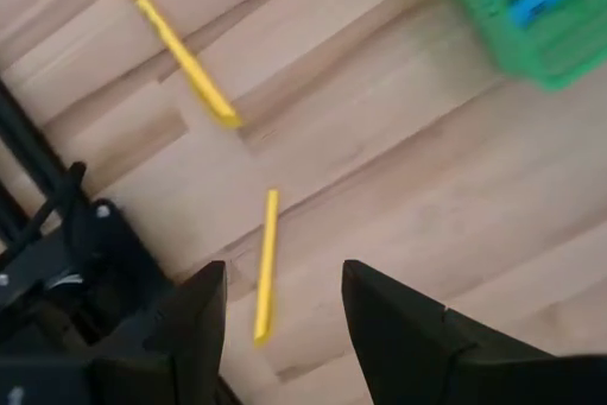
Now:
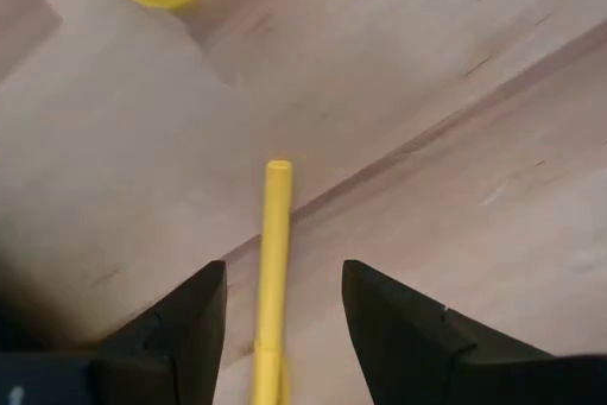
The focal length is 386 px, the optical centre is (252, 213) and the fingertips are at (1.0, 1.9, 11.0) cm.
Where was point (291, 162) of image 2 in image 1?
[278, 189]
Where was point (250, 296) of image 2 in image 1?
[255, 257]
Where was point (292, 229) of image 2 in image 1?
[278, 222]
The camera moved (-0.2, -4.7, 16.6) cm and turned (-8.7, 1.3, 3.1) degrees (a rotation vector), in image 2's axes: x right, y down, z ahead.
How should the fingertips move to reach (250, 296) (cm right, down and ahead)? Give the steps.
In image 1: (255, 257)
Lens distortion: small
With the camera's turn undone = (255, 257) rotated by (8.7, -1.3, -3.1) degrees = (247, 198)
Shift in y = 198 − 296 = -98 px
Pixels from centre = 198 − 213 = -15 px
Depth = (focal length × move down − pixels from centre × move ahead) / shift = (386 × (-4.7) − (-15) × 16.6) / (-98) = (-1814.2 − (-249)) / (-98) = -1565.2 / (-98) = 16.0 cm
Right of the camera = (x − centre x) × depth / focal length = (250 − 252) × 16.0 / 386 = -0.1 cm
Down from the camera = (y − centre y) × depth / focal length = (296 − 213) × 16.0 / 386 = 3.4 cm
Offset = (right, down, depth) − fingertips = (-0.1, 3.4, 16.0) − (1.0, 1.9, 11.0) = (-1.1, 1.5, 5.0) cm
Between the fingers? no
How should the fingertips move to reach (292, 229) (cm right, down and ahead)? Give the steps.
In image 1: (278, 222)
Lens distortion: small
With the camera's turn undone = (278, 222) rotated by (8.7, -1.3, -3.1) degrees = (268, 162)
Shift in y = 162 − 229 = -67 px
Pixels from centre = 162 − 213 = -51 px
Depth = (focal length × move down − pixels from centre × move ahead) / shift = (386 × (-4.7) − (-51) × 16.6) / (-67) = (-1814.2 − (-846.6)) / (-67) = -967.6 / (-67) = 14.4 cm
Right of the camera = (x − centre x) × depth / focal length = (292 − 252) × 14.4 / 386 = 1.5 cm
Down from the camera = (y − centre y) × depth / focal length = (229 − 213) × 14.4 / 386 = 0.6 cm
Offset = (right, down, depth) − fingertips = (1.5, 0.6, 14.4) − (1.0, 1.9, 11.0) = (0.5, -1.3, 3.4) cm
Between the fingers? no
